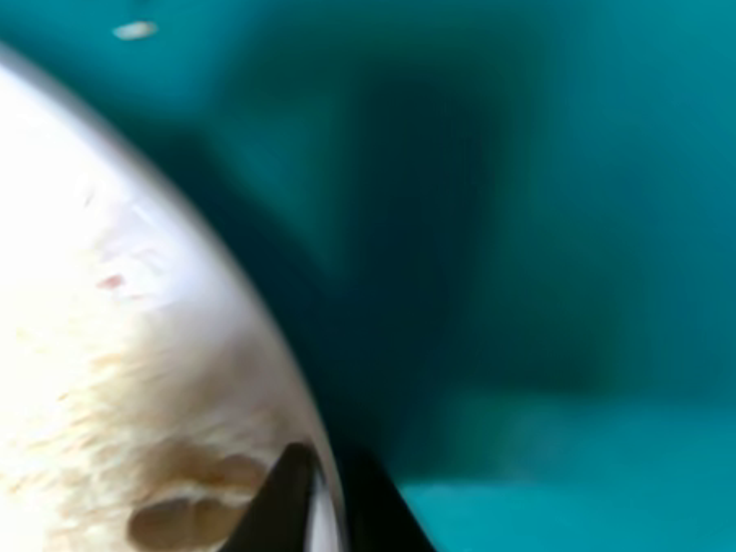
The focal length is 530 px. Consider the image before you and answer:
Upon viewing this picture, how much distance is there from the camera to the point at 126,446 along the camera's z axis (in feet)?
0.313

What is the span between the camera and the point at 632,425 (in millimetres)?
89

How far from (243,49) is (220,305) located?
41 mm

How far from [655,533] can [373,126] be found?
0.279 ft

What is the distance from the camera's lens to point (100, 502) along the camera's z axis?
9.9cm

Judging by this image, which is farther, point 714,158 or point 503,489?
point 503,489

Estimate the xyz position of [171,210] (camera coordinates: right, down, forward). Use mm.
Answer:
(-32, -11, 85)

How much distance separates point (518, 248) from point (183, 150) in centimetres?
5.5

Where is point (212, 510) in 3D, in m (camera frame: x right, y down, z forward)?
(-0.030, 0.045, 0.099)

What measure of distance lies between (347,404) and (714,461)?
0.199 ft

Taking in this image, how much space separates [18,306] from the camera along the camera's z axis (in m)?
0.086

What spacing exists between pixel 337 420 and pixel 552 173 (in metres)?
0.055

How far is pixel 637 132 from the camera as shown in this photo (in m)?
0.076

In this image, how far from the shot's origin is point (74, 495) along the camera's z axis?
98mm

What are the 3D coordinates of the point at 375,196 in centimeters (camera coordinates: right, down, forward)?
(0.1, -1.2, 8.3)

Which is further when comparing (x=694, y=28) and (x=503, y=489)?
(x=503, y=489)

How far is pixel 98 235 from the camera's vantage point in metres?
0.084

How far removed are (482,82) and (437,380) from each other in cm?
4.8

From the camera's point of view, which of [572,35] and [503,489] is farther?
[503,489]

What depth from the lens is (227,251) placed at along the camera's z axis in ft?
0.287

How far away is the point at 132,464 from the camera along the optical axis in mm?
96
